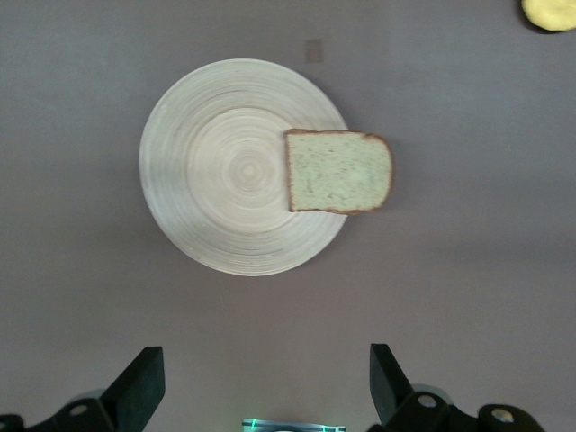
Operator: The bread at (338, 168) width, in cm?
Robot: around 13.9 cm
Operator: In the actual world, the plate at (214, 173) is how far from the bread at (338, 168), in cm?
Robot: around 18.4 cm
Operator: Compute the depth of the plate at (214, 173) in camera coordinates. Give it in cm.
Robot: around 51.7 cm
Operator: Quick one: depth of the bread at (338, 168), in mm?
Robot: around 467 mm
